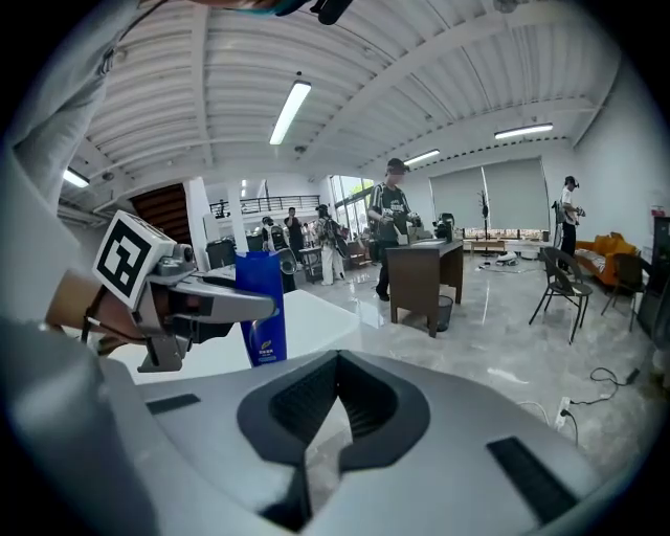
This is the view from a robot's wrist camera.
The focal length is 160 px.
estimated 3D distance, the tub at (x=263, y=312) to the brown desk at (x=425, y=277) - 1.2 m
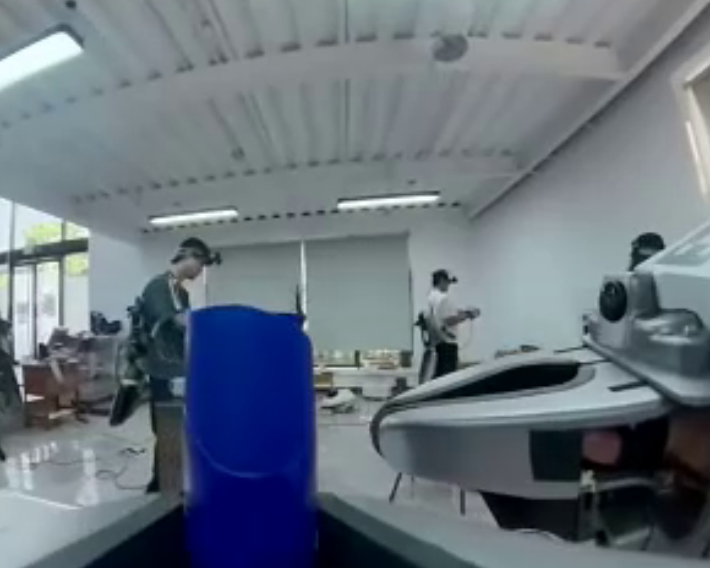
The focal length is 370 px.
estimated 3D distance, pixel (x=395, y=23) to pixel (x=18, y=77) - 2.2 m
